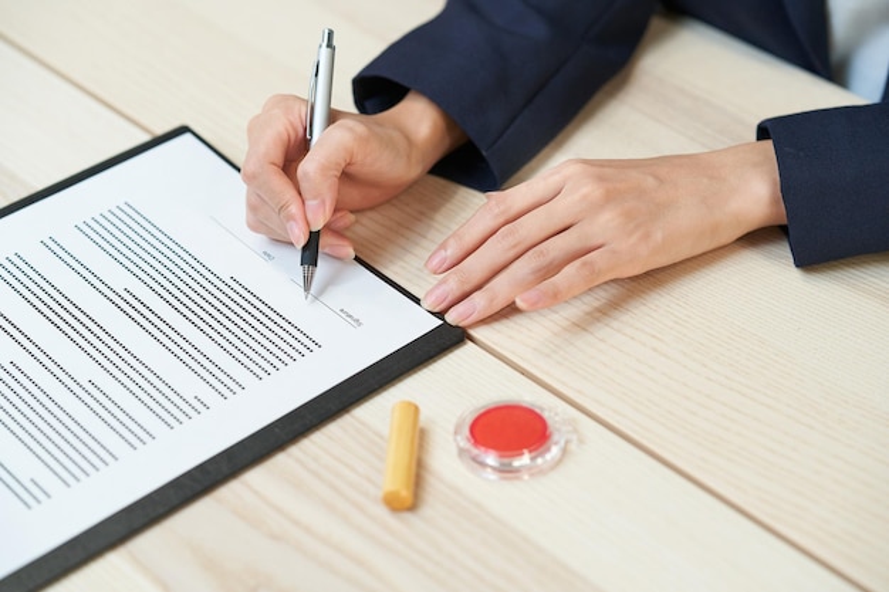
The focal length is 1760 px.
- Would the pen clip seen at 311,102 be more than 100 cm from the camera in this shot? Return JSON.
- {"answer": false}
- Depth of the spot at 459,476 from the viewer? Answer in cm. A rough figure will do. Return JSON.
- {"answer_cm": 75}
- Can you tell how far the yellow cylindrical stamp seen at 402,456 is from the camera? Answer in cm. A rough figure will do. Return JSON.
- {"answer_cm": 74}
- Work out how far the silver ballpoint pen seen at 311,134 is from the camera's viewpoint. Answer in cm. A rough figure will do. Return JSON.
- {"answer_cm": 86}
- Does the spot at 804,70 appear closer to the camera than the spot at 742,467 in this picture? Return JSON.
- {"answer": false}
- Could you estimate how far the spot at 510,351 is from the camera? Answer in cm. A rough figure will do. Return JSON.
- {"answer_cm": 81}
